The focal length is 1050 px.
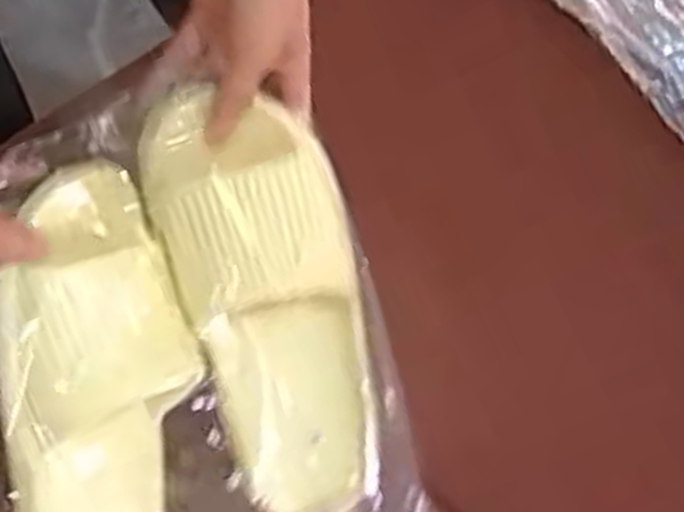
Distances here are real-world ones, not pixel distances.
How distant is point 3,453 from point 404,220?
0.391m

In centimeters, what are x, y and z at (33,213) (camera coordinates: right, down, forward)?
(-16.0, -2.2, 53.3)

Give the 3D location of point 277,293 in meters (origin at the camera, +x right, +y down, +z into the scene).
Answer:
(-0.035, 0.020, 0.569)

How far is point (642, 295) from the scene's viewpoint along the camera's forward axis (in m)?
0.739

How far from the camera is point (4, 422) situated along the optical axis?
0.535 metres

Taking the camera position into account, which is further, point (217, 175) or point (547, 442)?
point (547, 442)

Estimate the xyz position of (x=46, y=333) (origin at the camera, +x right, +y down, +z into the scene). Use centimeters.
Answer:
(-15.1, 4.0, 52.6)

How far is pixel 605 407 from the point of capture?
75.2 centimetres

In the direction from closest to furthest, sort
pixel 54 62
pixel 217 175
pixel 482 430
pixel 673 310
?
1. pixel 217 175
2. pixel 673 310
3. pixel 482 430
4. pixel 54 62

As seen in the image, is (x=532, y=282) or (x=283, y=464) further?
(x=532, y=282)

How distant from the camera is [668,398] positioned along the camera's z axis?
725 millimetres

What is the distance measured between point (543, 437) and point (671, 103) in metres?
0.250

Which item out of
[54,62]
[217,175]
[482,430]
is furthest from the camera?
[54,62]

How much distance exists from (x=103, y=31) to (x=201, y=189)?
3.021ft

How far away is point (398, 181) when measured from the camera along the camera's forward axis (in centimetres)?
83.0

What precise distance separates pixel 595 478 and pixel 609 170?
0.214 meters

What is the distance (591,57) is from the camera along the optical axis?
2.394 ft

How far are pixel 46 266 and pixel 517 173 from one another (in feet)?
1.259

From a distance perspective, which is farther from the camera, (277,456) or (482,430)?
(482,430)

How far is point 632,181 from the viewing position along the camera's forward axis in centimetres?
73.5

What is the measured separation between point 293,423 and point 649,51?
36.2 centimetres

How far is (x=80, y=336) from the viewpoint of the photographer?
528 millimetres

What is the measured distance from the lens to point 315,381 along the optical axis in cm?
58.2
